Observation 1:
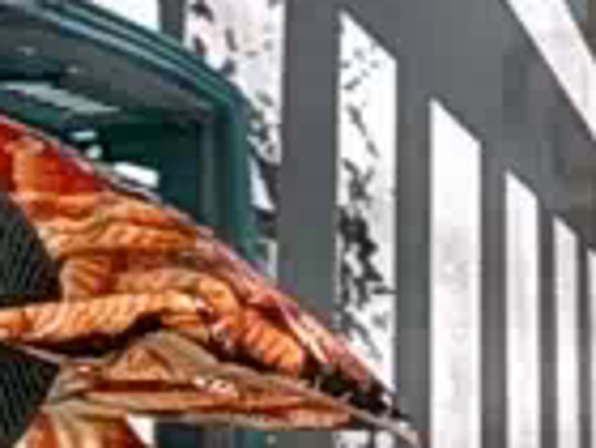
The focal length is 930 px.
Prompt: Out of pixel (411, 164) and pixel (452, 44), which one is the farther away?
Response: Pixel (452, 44) is farther.

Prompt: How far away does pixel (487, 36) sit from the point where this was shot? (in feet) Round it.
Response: That's 13 ft.

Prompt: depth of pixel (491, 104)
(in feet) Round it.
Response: It's about 13 ft away.

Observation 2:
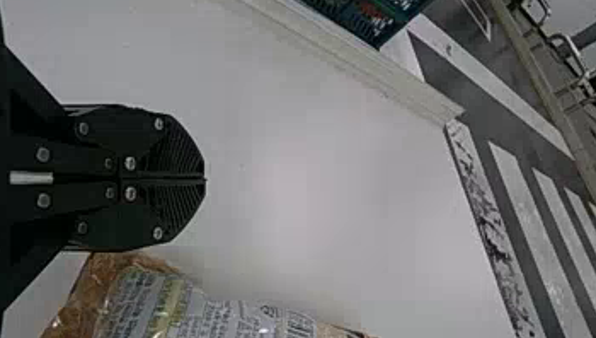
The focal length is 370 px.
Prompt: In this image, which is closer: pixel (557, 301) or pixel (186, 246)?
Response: Pixel (186, 246) is nearer the lens.

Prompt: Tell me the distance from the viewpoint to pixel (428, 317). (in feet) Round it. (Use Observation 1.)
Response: The camera is 10 ft from pixel (428, 317).

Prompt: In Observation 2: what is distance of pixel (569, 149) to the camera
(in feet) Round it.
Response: Depth: 18 ft.

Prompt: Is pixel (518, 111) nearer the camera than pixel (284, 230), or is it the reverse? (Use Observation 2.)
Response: Pixel (284, 230).

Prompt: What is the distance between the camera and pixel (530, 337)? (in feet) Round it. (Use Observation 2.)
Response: Close to 7 ft.

